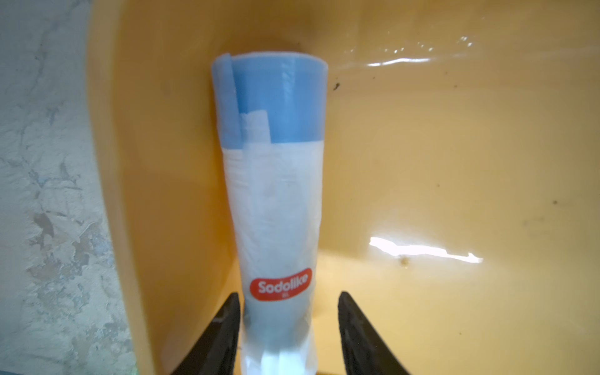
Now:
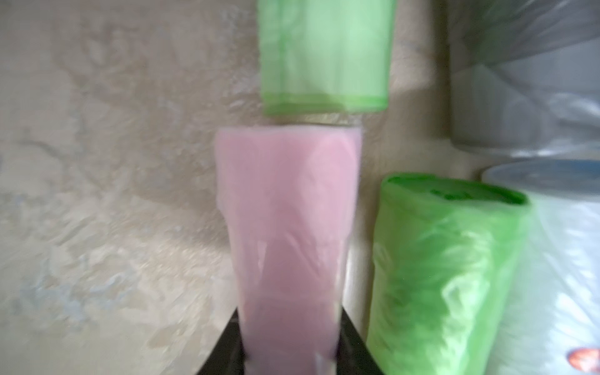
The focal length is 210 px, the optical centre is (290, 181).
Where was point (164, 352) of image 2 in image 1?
out of view
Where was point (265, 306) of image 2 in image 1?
moved
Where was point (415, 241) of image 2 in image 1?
moved
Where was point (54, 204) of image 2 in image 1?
out of view
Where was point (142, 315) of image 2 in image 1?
out of view
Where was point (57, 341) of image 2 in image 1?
out of view
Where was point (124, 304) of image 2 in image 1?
out of view
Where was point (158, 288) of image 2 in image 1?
out of view
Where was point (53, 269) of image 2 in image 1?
out of view
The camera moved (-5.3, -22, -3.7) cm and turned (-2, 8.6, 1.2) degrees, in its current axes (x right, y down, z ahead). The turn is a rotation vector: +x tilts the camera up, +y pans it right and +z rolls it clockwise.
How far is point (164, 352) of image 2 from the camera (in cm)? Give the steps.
In image 1: out of view, so can't triangulate
Depth ≈ 13.1 cm
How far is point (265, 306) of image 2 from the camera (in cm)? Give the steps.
In image 1: it moved, so can't triangulate
Depth ≈ 6.1 cm
